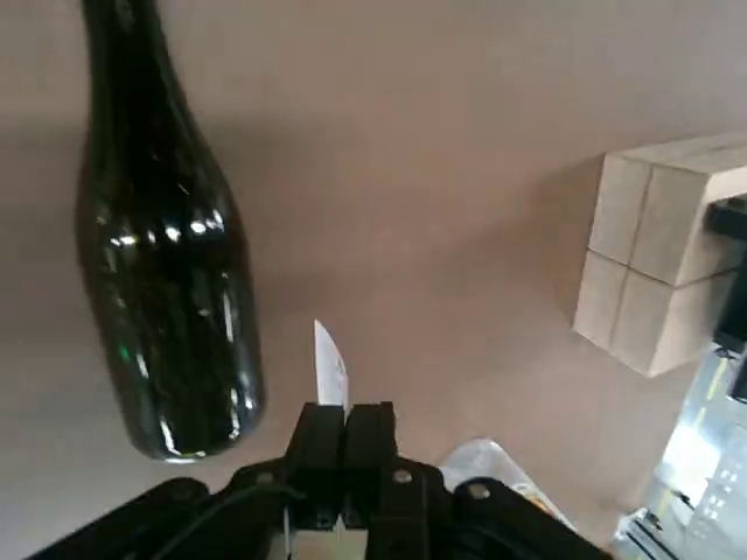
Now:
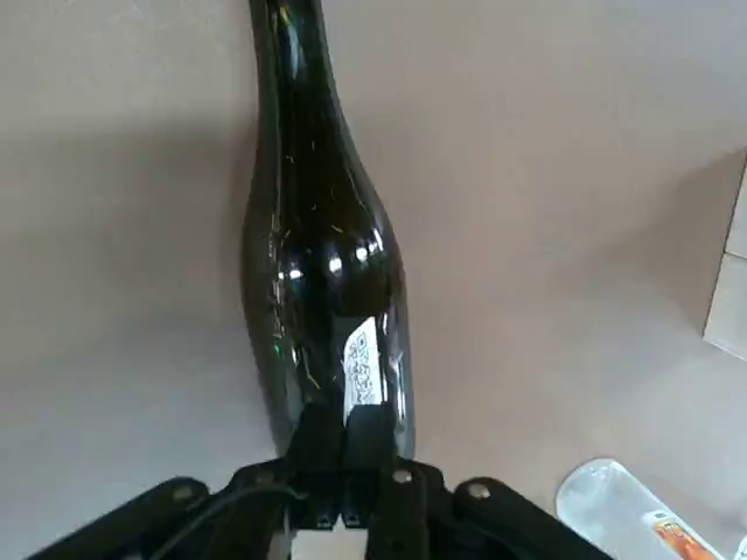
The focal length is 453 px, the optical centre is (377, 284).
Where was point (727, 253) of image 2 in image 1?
[590, 250]
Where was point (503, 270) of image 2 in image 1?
[372, 251]
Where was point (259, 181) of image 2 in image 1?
[93, 140]
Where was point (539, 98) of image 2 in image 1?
[401, 89]
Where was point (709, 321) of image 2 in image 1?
[577, 312]
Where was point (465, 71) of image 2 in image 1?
[323, 56]
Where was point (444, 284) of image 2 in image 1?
[310, 260]
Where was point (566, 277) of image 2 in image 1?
[436, 262]
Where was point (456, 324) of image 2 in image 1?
[326, 301]
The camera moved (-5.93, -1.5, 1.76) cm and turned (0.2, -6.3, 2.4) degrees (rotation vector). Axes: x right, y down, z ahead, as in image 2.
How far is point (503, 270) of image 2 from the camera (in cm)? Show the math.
Match in image 1: (372, 251)
Lens distortion: small
Without the rotation = (372, 251) rotated by (-0.2, 6.3, -2.4) degrees = (421, 252)
Parallax in x = 421 - 503 = -82 px
Pixels from centre = 421 - 377 = 44 px
Depth = (focal length * move right - pixels from centre * move ahead) / parallax = (453 * (-5.93) - 44 * 1.76) / (-82) = (-2686.29 - 77.44) / (-82) = -2763.73 / (-82) = 33.7 cm
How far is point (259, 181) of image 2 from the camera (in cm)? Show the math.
Match in image 1: (93, 140)
Lens distortion: small
Without the rotation = (93, 140) rotated by (-0.2, 6.3, -2.4) degrees = (153, 161)
Parallax in x = 153 - 259 = -106 px
Pixels from centre = 153 - 377 = -224 px
Depth = (focal length * move right - pixels from centre * move ahead) / parallax = (453 * (-5.93) - (-224) * 1.76) / (-106) = (-2686.29 - (-394.24)) / (-106) = -2292.05 / (-106) = 21.6 cm
